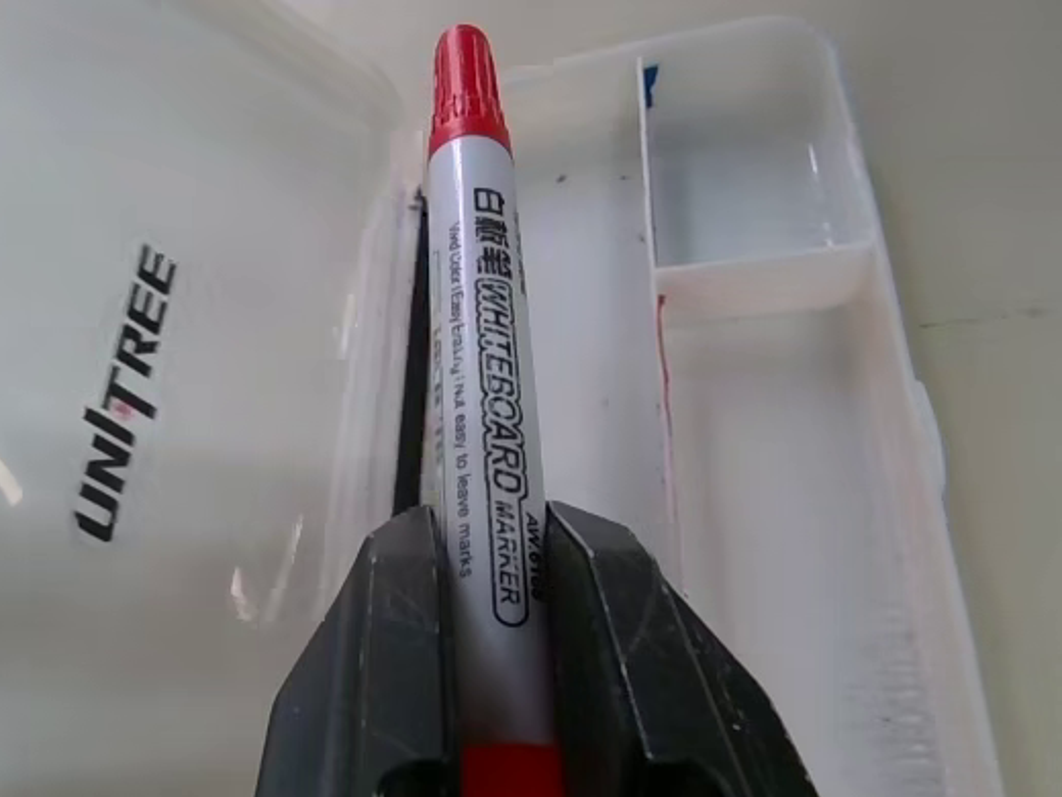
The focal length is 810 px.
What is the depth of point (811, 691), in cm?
12.3
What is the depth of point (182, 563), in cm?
12.8
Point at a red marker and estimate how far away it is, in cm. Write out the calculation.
Location: (489, 434)
Edges: (435, 431), (535, 423)
Size in the image = √((535 − 435)² + (431 − 423)²) = 100 px
Physical size ≈ 1.2 cm
Depth = focal length × physical size / size in the image = 810 × 1.2 / 100 = 9.7 cm
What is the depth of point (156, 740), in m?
0.116
